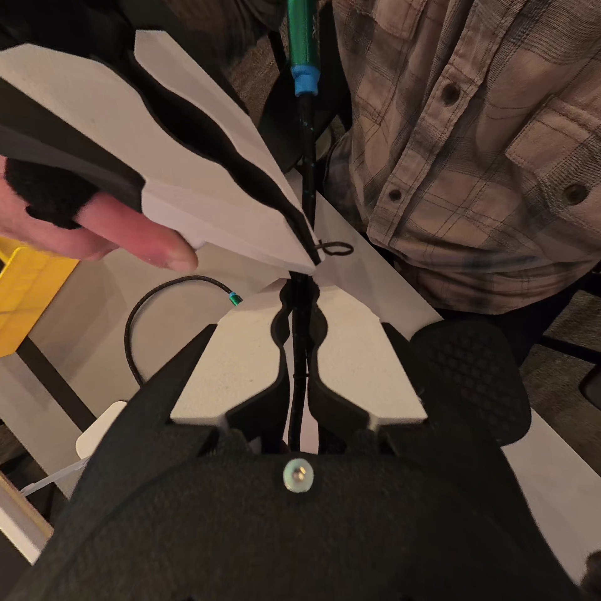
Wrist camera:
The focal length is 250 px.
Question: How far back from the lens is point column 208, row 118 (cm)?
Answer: 9.0 cm.

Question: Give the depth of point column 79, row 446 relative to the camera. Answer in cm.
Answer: 48.4 cm.

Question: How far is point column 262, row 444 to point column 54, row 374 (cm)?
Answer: 44.1 cm.

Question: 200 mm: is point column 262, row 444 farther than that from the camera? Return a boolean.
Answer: True

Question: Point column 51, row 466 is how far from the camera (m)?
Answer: 0.507 m.

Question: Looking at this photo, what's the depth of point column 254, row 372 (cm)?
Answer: 7.5 cm.

